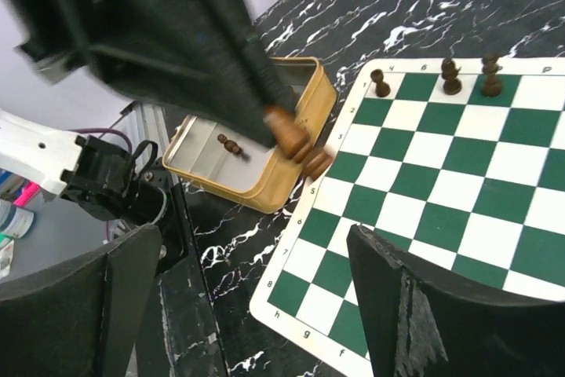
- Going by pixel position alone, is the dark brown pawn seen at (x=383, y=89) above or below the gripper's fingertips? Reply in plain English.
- In the photo, the dark brown pawn seen at (x=383, y=89) is above the gripper's fingertips.
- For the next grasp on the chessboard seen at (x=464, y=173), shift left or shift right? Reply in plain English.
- Right, I think.
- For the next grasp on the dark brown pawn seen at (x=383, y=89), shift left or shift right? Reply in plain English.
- Right, I think.
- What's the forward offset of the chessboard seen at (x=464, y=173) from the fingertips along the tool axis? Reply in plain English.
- It's 12 centimeters.
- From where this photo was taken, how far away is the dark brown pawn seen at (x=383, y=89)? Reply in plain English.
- Somewhere near 38 centimeters.
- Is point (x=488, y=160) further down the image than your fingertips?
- No.
